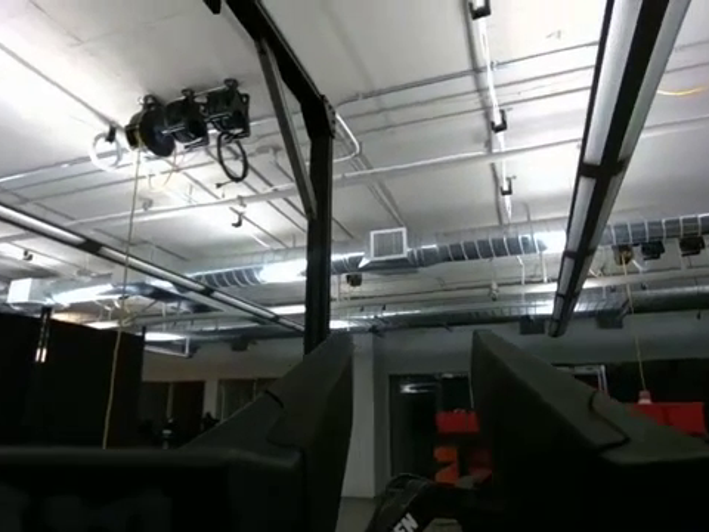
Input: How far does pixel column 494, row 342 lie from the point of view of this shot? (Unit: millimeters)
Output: about 95 millimeters
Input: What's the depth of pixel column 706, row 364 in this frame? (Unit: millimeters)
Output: about 4748 millimeters
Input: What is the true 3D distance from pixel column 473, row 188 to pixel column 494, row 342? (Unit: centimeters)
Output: about 380.7 centimeters
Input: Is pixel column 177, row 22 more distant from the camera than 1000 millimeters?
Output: yes
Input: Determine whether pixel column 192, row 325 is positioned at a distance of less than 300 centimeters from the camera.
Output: no
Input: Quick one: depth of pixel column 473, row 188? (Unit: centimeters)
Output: about 373.8 centimeters
